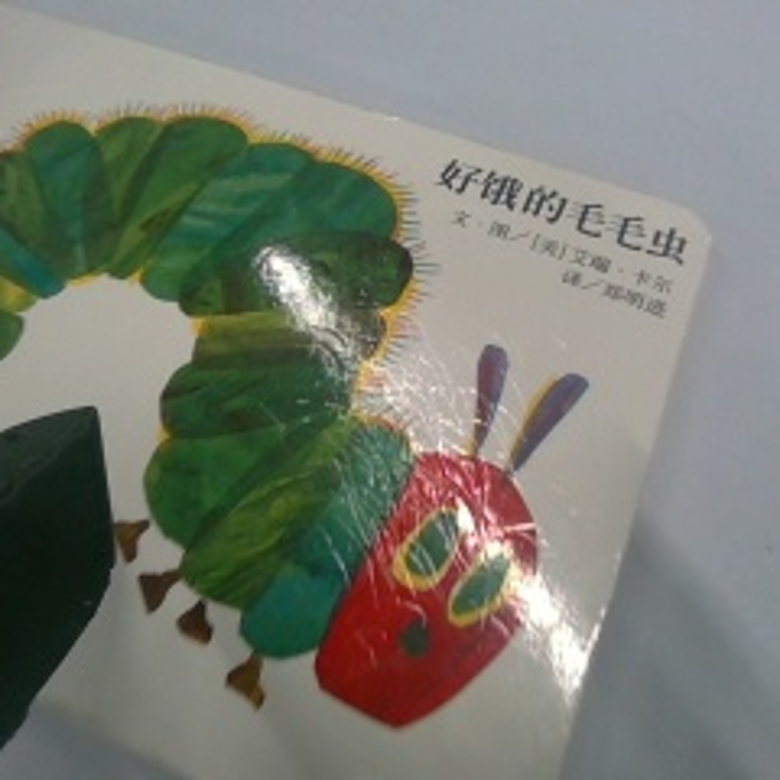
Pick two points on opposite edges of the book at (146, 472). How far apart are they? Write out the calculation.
True size ≈ 13.2 cm
Endpoints: (74, 719), (261, 80)
Size in pixels = √((261 − 74)² + (719 − 80)²) = 666 px
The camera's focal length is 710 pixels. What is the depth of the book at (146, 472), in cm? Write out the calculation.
Distance from the camera = focal length × true size / size in pixels = 710 × 13.2 / 666 = 14.1 cm
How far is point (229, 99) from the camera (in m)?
0.16
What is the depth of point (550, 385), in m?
0.13
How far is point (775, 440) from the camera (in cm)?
13.0
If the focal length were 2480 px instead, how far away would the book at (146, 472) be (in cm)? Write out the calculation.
Distance from the camera = focal length × true size / size in pixels = 2480 × 13.2 / 666 = 49.2 cm
